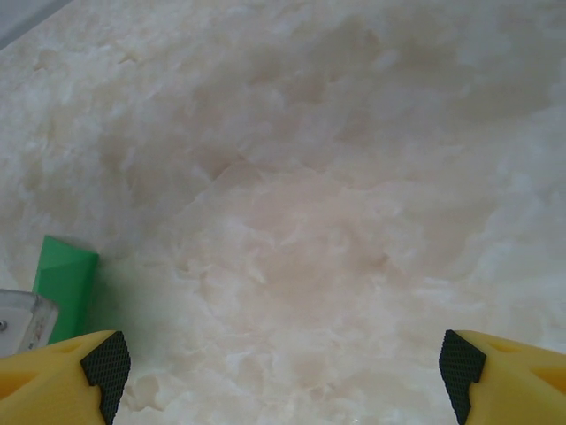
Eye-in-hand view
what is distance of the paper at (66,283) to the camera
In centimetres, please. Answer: 31.5 centimeters.
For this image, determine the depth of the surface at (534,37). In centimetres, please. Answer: 19.0 centimeters.
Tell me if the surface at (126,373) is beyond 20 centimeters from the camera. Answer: No.
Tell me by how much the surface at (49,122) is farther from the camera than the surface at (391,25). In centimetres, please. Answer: 16.4 centimeters.
